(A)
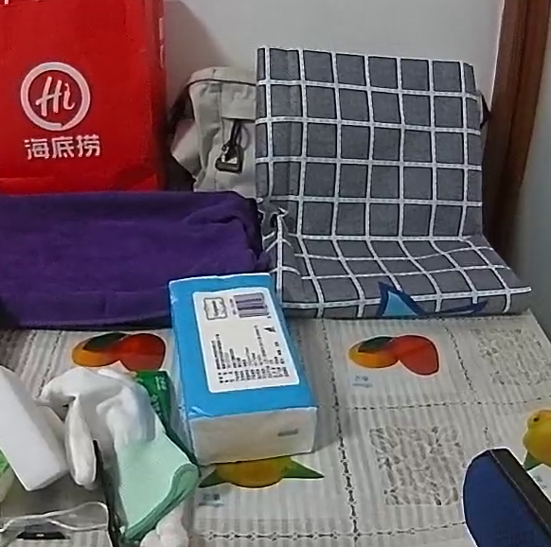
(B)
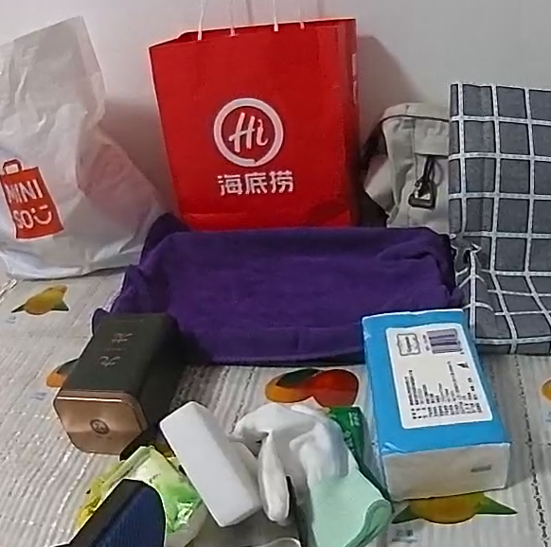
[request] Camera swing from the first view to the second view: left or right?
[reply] left
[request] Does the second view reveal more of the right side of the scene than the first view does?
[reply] no
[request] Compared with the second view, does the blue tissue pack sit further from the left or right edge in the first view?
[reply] right
